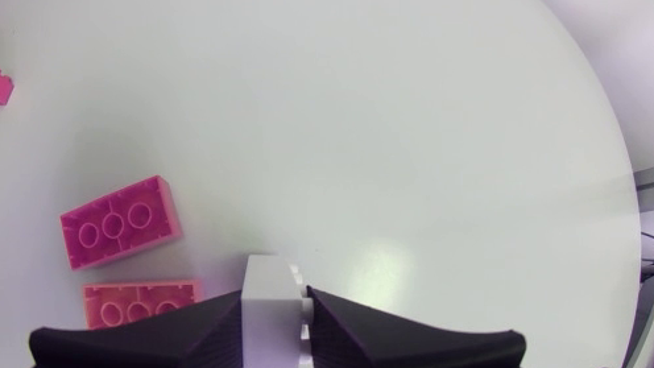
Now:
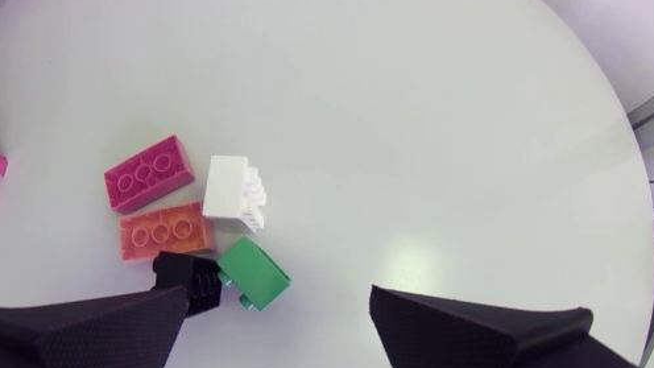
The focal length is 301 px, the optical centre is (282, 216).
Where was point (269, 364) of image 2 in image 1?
out of view
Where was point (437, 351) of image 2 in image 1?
on the gripper
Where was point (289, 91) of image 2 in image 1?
[317, 125]
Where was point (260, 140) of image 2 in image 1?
[274, 192]
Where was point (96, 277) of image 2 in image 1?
hidden
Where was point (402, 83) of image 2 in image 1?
[450, 134]
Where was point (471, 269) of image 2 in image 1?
hidden
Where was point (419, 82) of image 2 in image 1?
[468, 134]
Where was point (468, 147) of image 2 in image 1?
[504, 221]
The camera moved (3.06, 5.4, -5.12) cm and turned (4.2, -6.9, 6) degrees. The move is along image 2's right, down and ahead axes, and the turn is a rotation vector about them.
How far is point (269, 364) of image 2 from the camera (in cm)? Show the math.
Same point in image 1: out of view, so can't triangulate
Depth ≈ 18.4 cm
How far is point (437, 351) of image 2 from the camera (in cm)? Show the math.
Same point in image 1: it moves with the camera, so can't triangulate
Depth ≈ 6.8 cm
